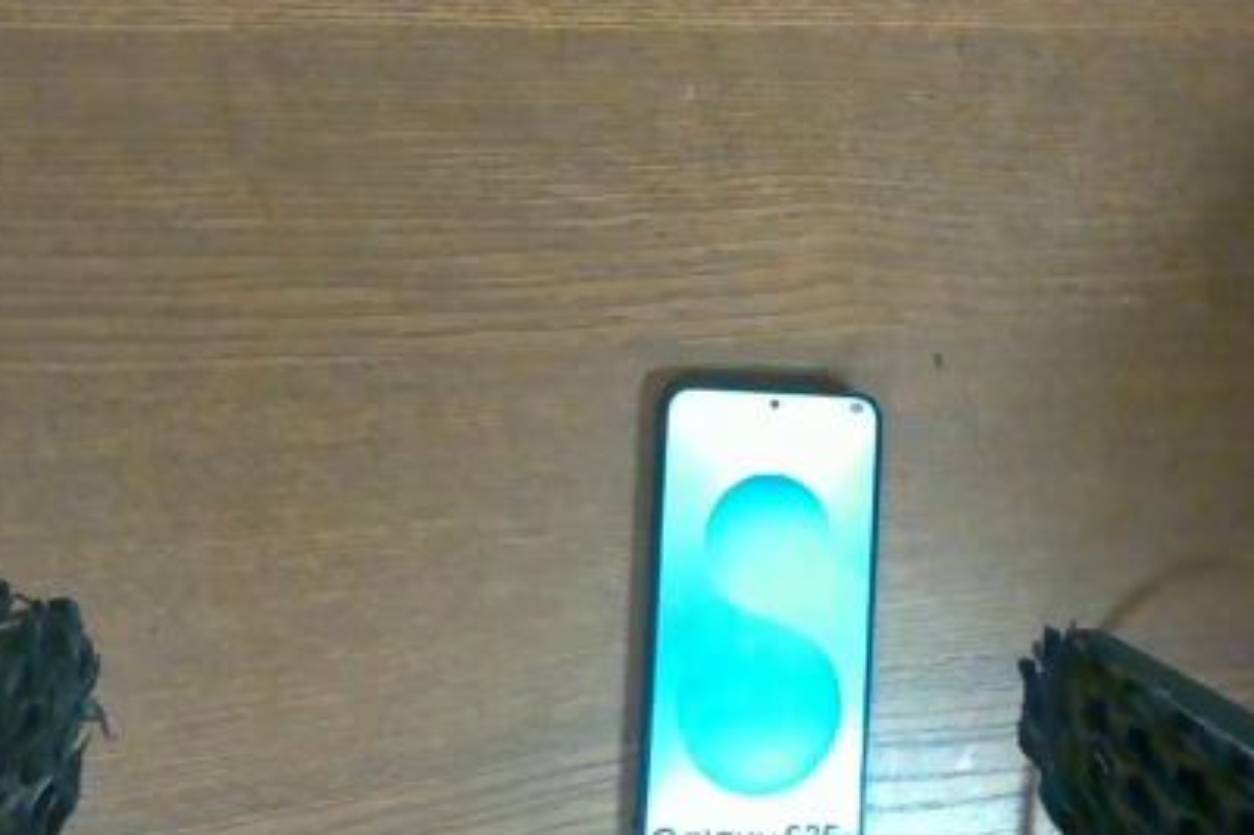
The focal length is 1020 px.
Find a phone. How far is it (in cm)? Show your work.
Location: (761, 451)
Edge pixels: (651, 629), (870, 640)
Span in pixels = √((870 − 651)² + (640 − 629)²) = 219 px
Actual span ≈ 7.5 cm
Distance = focal length × actual span ÷ span in pixels = 1020 × 7.5 ÷ 219 = 34.9 cm
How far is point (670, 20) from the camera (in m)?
0.347
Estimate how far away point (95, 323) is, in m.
0.305
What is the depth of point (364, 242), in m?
0.322
